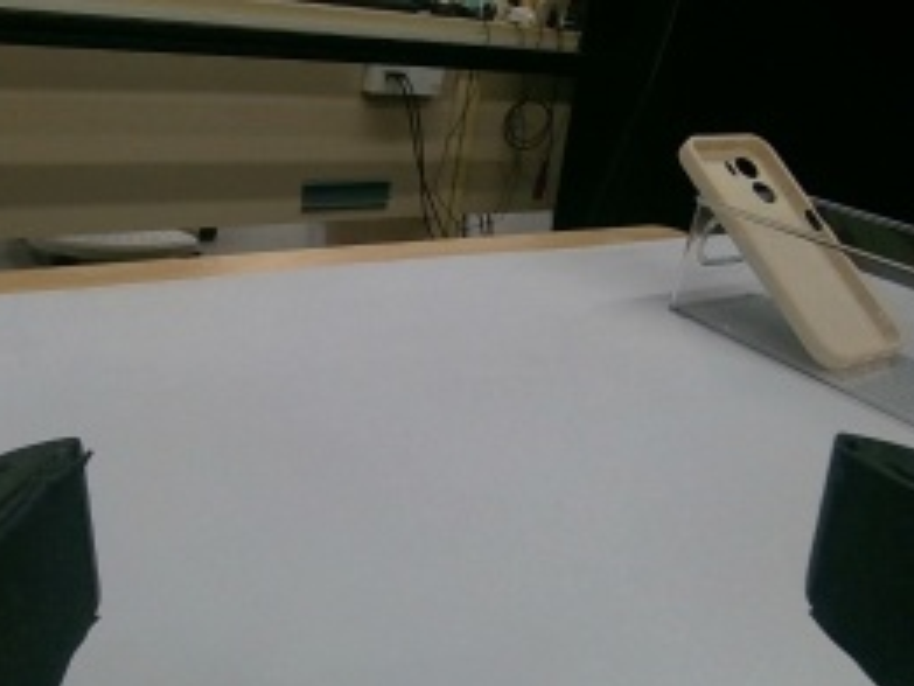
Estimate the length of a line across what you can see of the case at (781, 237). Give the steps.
Actual size: about 17.1 cm
Edges: (710, 137), (870, 363)
Size in the image = sqrt((870 - 710)^2 + (363 - 137)^2) = 277 px
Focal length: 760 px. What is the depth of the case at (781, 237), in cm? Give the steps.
Depth = focal length * actual size / size in the image = 760 * 17.1 / 277 = 46.9 cm
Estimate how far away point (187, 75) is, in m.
1.370
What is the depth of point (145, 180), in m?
1.432
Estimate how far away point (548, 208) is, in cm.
188.8
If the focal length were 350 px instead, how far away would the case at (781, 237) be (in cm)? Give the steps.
Depth = focal length * actual size / size in the image = 350 * 17.1 / 277 = 21.6 cm
